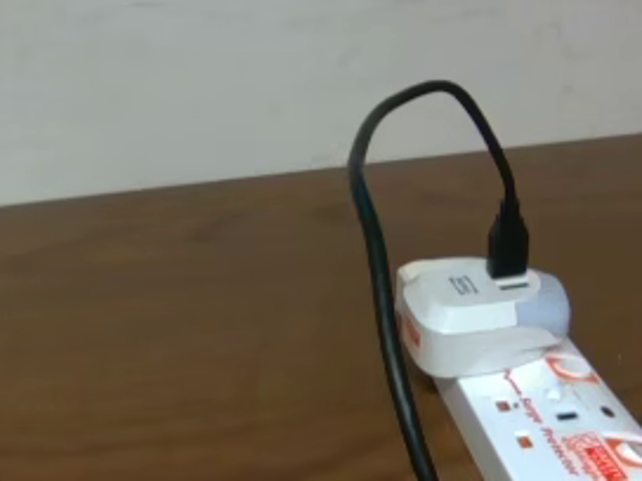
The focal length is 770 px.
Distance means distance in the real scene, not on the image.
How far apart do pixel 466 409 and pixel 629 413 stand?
65 millimetres

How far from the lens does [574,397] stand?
13.16 inches

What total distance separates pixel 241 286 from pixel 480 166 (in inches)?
9.57

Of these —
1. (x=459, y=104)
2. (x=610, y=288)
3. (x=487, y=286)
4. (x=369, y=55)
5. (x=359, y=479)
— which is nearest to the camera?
(x=359, y=479)

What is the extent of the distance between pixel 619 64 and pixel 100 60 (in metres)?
0.395

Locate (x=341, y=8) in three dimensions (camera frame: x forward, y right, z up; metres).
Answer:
(0.576, 0.012, 0.167)

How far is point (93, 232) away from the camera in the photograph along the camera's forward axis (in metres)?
0.548

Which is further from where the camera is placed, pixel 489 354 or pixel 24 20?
pixel 24 20

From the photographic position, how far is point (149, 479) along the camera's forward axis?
1.071 ft

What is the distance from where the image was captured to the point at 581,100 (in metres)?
0.644

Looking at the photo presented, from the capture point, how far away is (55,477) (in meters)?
0.328

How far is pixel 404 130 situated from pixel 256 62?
0.134m

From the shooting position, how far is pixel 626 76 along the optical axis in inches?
25.25

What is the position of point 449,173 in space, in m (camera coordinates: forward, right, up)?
(0.613, 0.095, 0.050)

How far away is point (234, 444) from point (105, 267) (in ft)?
0.661

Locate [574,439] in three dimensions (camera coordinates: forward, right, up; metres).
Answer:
(0.311, 0.098, -0.079)

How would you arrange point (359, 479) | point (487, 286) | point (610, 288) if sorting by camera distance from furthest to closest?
point (610, 288)
point (487, 286)
point (359, 479)

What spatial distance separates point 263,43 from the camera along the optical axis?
0.576 m

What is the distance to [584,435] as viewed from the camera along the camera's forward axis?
31.3 centimetres

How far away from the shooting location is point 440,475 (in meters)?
0.330

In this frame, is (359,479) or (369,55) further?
(369,55)

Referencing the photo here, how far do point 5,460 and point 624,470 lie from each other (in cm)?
26.3
